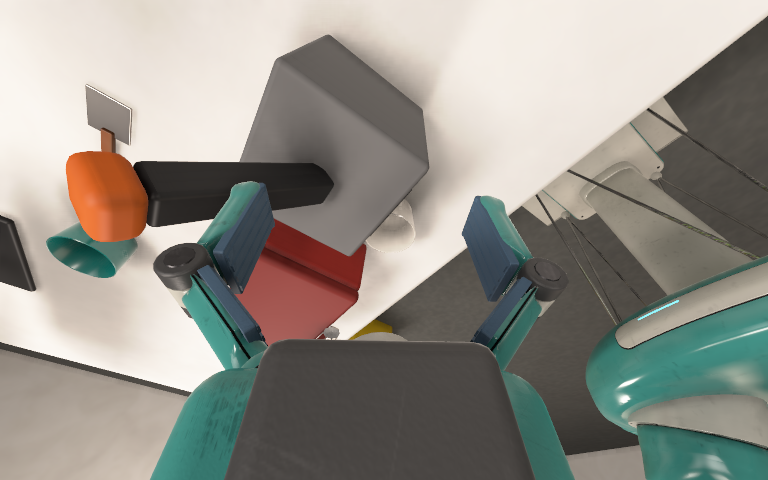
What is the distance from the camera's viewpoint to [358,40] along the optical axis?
11.29 inches

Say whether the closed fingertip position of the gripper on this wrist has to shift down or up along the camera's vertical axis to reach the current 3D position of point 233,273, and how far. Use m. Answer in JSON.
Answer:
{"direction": "down", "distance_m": 0.027}

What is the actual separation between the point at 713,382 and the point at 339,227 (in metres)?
0.517

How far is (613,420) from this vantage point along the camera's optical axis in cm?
49.6

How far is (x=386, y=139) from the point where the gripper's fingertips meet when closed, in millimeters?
90

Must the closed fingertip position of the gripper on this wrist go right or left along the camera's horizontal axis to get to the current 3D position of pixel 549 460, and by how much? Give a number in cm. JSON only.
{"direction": "right", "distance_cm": 3.4}

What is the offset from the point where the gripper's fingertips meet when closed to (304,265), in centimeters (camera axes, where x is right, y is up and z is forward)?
(-10.3, -5.0, 24.2)

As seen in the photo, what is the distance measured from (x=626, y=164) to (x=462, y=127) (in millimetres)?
889

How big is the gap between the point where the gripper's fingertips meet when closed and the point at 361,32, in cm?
24.7

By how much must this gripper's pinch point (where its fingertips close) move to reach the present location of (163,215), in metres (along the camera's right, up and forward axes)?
(-0.105, -0.003, 0.004)

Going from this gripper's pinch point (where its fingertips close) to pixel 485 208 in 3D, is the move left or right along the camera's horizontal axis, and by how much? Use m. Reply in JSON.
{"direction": "right", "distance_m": 0.051}

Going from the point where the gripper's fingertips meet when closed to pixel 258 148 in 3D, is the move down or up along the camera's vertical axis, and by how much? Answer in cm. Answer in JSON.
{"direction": "up", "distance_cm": 5.6}

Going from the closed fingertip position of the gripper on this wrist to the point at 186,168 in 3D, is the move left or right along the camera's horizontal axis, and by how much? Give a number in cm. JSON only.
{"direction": "left", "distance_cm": 9.9}

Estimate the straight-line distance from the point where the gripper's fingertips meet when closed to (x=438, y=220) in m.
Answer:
0.313

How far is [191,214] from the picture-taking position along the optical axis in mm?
150

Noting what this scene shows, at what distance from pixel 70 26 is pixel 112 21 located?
0.051 m

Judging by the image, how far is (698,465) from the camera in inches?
14.00

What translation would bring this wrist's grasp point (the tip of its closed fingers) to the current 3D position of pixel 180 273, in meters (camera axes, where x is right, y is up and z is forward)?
(-0.055, -0.025, -0.053)

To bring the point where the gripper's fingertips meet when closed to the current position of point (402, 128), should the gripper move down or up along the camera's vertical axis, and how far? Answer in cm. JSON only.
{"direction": "up", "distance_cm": 8.0}

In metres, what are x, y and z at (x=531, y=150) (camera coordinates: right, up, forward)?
(0.188, 0.114, 0.351)
